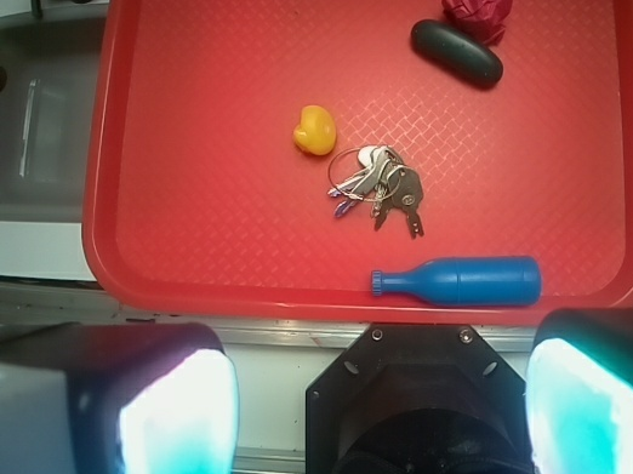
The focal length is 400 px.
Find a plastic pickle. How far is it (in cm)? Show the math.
Position in the image: (456, 53)
Edge pixels: (412, 27), (499, 77)
Size in the image = √((499 − 412)² + (77 − 27)²) = 100 px
Actual size ≈ 7.3 cm
Distance from the camera = focal length × actual size ÷ size in the image = 400 × 7.3 ÷ 100 = 29.2 cm
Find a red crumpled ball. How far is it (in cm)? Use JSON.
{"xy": [479, 5], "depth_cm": 27.8}
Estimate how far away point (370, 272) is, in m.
0.28
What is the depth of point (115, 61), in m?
0.29
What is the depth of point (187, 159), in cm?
29.3
